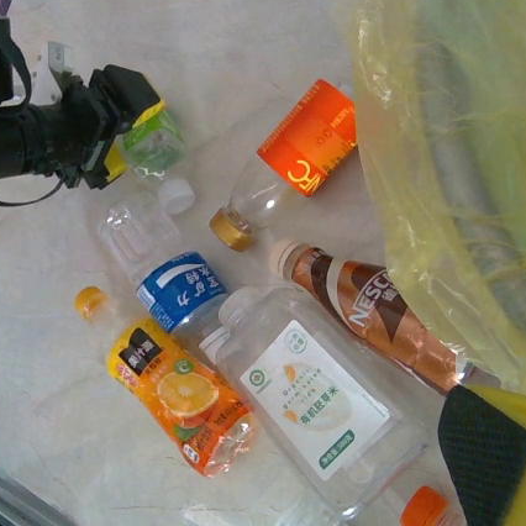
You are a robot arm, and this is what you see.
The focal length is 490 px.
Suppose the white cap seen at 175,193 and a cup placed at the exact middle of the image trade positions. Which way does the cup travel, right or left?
left
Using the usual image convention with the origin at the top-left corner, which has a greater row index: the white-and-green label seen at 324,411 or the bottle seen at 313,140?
the white-and-green label
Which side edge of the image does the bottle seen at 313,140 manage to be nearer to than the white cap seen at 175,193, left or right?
right
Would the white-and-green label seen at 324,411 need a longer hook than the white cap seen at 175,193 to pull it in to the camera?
no
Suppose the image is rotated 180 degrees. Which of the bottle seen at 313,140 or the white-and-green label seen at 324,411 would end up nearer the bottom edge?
the bottle
